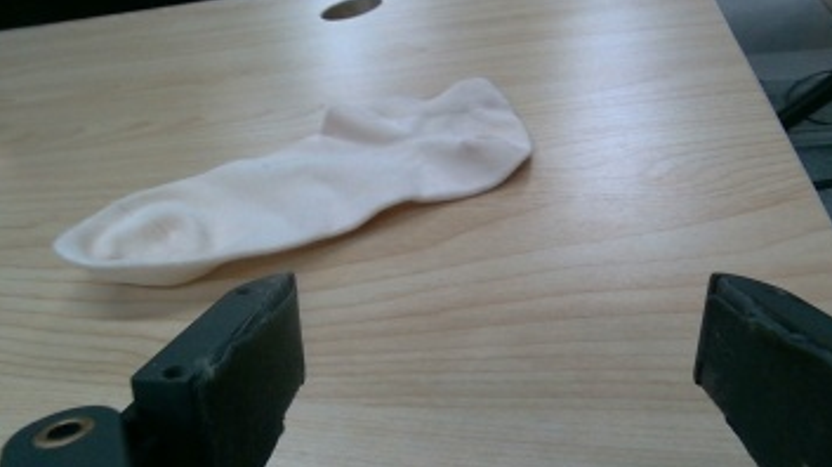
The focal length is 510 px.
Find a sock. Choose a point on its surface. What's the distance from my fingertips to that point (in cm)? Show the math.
Where the fingertips would meet: at (499, 303), depth ~ 11.2 cm
Sock: at (399, 149), depth ~ 23.0 cm
Ahead = object depth - fingertip depth = 23.0 - 11.2 = 11.8 cm
Right of the fingertips ~ -3.5 cm
Down from the fingertips ~ -6.2 cm
Total distance = sqrt(ahead**2 + right**2 + down**2) = sqrt(11.8**2 + (-3.5)**2 + (-6.2)**2) = 13.8 cm
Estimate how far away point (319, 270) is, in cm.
18.8
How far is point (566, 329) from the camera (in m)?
0.15
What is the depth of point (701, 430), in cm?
12.2
